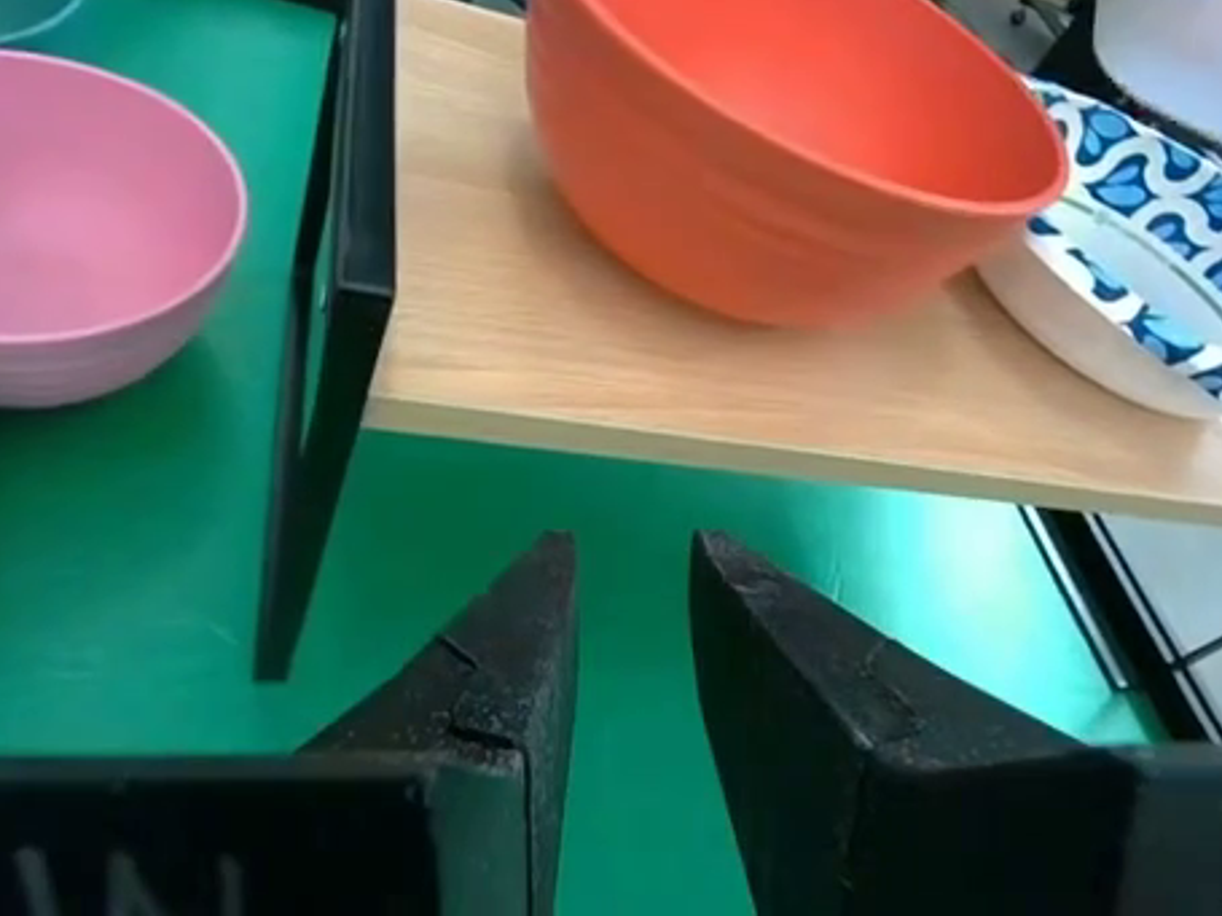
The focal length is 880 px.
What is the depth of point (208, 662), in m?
0.287
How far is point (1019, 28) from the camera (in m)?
4.111
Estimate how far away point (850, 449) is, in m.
0.235
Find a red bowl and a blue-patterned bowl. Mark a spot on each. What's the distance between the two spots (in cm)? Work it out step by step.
Red bowl: at (793, 154), depth ≈ 17.3 cm
Blue-patterned bowl: at (1161, 280), depth ≈ 36.3 cm
Gap in the image plane ≈ 20.3 cm
Depth gap = 36.3 − 17.3 = 19.0 cm
Distance = √(gap in the image plane² + depth gap²) = √(20.3² + 19.0²) = 27.8 cm
